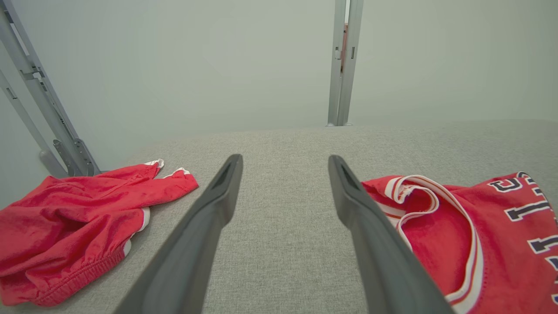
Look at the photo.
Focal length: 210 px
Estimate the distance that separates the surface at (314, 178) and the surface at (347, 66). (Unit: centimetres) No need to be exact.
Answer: 52 centimetres.
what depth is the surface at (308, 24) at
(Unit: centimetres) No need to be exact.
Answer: 63 centimetres.
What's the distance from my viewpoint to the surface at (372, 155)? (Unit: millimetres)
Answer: 353 millimetres.
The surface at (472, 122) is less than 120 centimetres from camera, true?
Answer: Yes.
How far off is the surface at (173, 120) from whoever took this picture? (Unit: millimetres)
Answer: 778 millimetres.
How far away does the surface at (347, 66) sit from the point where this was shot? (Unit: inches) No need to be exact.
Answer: 27 inches.
